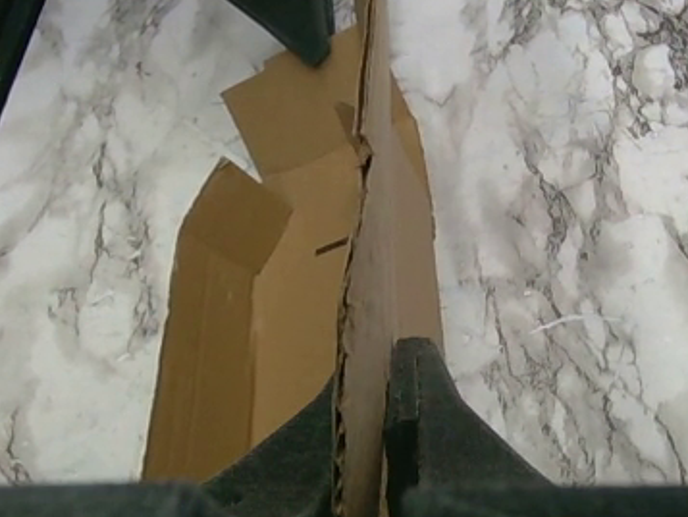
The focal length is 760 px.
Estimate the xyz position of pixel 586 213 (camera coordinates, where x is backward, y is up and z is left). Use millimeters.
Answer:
(-356, 22, -117)

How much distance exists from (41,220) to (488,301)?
231 mm

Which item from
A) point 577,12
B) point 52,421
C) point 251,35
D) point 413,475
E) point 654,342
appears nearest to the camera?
point 413,475

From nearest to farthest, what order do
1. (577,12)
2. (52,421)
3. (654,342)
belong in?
1. (654,342)
2. (52,421)
3. (577,12)

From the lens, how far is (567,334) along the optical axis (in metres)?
0.326

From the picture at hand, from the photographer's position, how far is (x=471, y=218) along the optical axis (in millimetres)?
364

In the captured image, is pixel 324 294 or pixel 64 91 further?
pixel 64 91

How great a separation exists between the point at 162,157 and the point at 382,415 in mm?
334

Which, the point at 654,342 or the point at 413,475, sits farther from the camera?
the point at 654,342

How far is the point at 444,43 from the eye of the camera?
1.401 feet

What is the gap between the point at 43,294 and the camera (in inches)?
14.99

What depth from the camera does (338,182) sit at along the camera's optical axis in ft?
1.202

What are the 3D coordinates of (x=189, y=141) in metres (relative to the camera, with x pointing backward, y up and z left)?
(-0.418, 0.062, 0.081)

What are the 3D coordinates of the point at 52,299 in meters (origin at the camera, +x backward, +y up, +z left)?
(-0.378, -0.020, 0.138)

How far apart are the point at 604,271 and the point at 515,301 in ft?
0.145

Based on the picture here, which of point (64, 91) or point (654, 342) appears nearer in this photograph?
point (654, 342)

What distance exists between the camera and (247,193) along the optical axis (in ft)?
1.122

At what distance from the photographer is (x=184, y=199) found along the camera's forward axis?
0.397m

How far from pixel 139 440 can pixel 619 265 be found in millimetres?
226

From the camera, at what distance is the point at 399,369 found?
12.2 centimetres

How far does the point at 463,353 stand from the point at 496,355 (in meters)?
0.014

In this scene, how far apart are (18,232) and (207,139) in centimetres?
10.5

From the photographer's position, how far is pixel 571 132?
1.252ft
